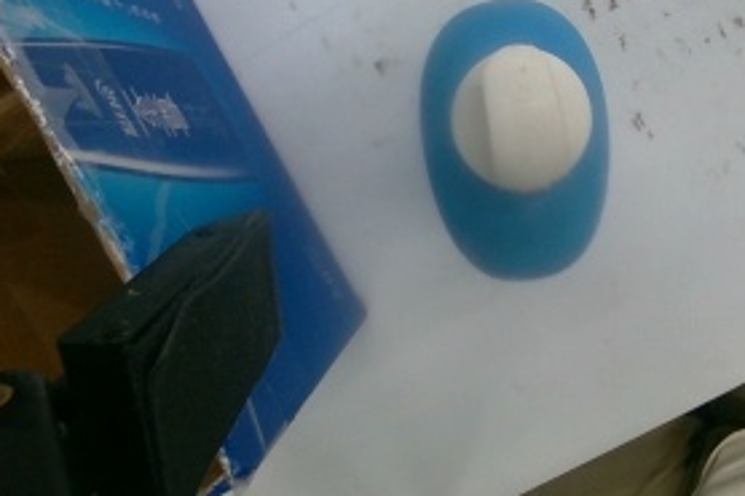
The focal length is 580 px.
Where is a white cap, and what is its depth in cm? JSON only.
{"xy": [523, 119], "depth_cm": 12.8}
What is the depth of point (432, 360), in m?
0.336
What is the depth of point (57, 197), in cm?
28.5
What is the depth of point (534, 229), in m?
0.156
